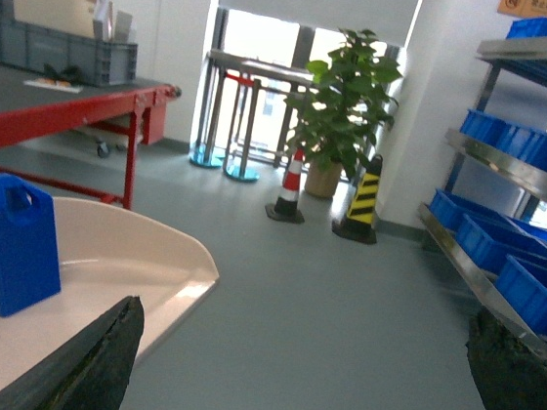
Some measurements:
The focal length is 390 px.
- distance left right from fingers to the blue bin located at (6,230)?
(A) left 19 cm
(B) right 19 cm
- (A)
